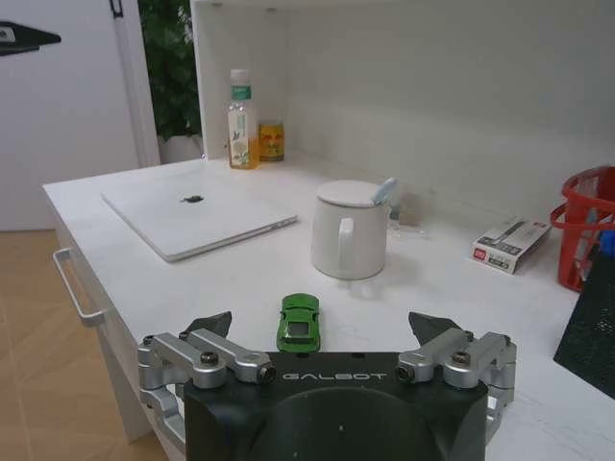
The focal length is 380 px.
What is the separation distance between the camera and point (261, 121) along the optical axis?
0.863 metres

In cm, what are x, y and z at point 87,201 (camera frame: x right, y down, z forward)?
(-37.2, -5.6, 64.7)

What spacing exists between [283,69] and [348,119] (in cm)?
23.9

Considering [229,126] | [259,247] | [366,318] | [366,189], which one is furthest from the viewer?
[229,126]

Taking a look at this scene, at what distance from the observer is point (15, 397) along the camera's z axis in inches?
46.08

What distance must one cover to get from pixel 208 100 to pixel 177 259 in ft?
1.632

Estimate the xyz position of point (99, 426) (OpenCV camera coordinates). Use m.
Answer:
(-0.583, 0.555, 1.069)

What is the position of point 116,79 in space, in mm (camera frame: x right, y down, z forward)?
(-1030, -856, 2067)

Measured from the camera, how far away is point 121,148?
7.274ft

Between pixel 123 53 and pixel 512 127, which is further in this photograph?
pixel 123 53

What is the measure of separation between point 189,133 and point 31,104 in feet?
3.751

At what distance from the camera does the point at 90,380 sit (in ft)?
3.996

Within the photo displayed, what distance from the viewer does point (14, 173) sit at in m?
2.106

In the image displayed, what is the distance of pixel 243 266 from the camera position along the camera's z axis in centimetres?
46.0

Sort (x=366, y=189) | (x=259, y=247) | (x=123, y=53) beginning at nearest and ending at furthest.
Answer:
(x=366, y=189), (x=259, y=247), (x=123, y=53)

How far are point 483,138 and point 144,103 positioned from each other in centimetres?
205.2

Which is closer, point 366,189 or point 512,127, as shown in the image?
point 366,189

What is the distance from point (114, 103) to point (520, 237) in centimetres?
223.1

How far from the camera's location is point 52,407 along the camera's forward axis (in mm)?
1130

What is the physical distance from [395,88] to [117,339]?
24.69 inches

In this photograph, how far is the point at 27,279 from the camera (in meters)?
1.768

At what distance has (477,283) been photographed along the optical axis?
17.18 inches

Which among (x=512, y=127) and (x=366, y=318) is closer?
(x=366, y=318)
